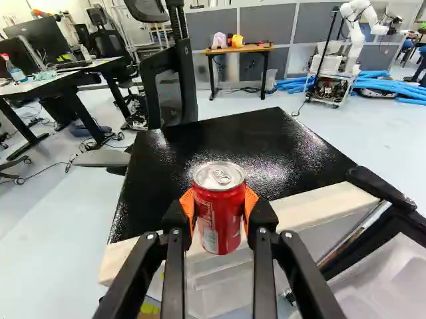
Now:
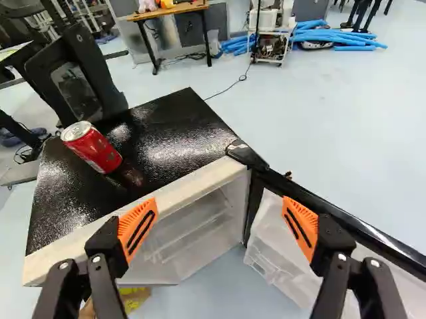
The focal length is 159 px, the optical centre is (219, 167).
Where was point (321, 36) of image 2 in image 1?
[384, 86]
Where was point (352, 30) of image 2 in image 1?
[419, 84]
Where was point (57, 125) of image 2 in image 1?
[122, 128]
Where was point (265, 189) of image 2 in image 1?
[400, 234]
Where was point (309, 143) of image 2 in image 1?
hidden
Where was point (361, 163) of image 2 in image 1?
out of view
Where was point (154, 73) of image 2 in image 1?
[210, 99]
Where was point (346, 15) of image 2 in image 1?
[410, 70]
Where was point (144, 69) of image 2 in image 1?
[202, 94]
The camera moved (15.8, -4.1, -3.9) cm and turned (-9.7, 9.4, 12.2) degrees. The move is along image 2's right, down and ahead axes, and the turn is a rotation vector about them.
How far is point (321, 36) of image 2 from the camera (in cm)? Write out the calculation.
Same point in image 1: (384, 86)
Lens distortion: too large to triangulate
Depth ~ 240.8 cm
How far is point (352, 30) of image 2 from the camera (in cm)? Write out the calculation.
Same point in image 1: (419, 84)
Lens distortion: too large to triangulate
Depth ~ 257.2 cm
